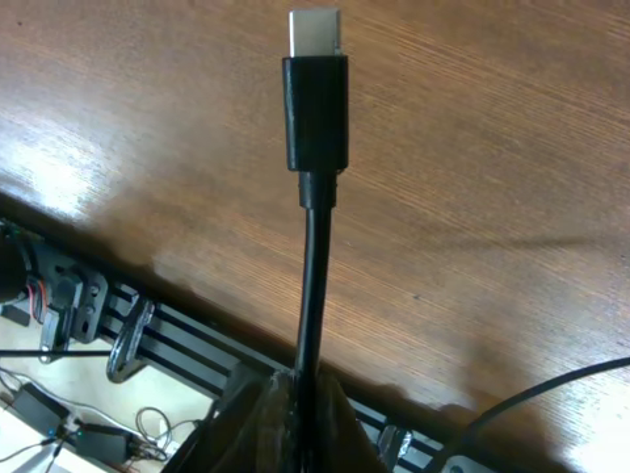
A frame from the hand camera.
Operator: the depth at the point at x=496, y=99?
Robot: about 289mm
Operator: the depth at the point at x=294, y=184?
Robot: about 330mm
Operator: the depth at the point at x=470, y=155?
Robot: about 299mm
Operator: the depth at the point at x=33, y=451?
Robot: about 433mm
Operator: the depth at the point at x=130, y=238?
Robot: about 370mm
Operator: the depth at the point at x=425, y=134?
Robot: about 303mm
